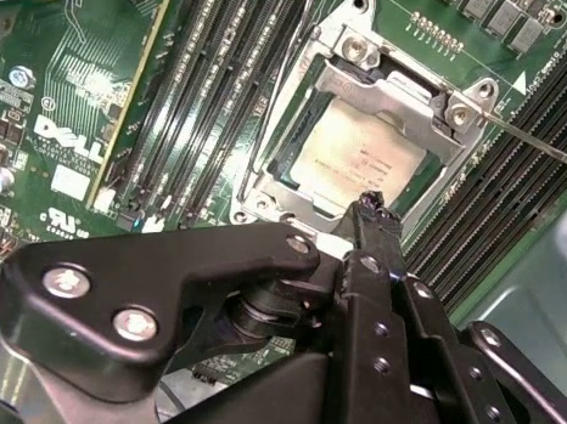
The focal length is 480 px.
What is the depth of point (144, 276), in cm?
7.9
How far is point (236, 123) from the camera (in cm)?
18.2
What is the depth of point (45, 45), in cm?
16.7
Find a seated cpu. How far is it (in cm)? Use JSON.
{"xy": [353, 163], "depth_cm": 18.5}
